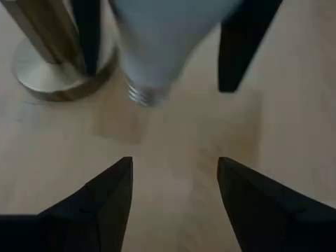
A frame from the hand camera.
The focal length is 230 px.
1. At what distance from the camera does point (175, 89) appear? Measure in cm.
roughly 21.0 cm
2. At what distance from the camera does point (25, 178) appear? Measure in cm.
roughly 17.4 cm
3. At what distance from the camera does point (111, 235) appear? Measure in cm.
roughly 7.1 cm
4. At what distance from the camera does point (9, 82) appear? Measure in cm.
roughly 22.7 cm
